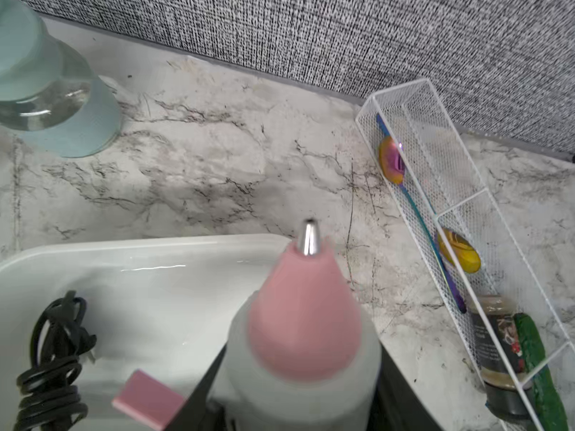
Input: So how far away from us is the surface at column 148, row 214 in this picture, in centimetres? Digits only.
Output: 25.4
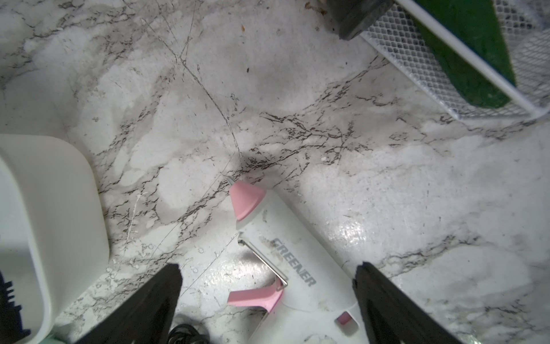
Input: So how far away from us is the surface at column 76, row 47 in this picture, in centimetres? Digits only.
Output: 17.5
